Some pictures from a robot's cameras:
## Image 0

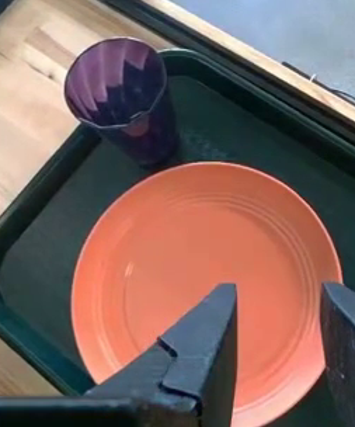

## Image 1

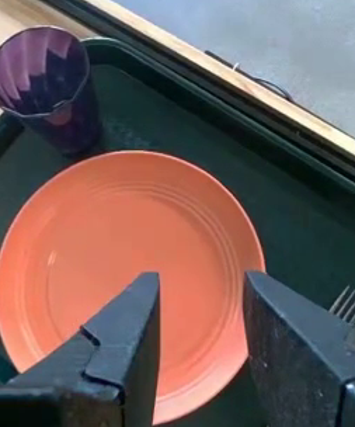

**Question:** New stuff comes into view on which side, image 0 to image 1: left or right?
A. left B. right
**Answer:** B. right

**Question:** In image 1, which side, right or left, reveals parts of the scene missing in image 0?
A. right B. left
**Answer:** A. right

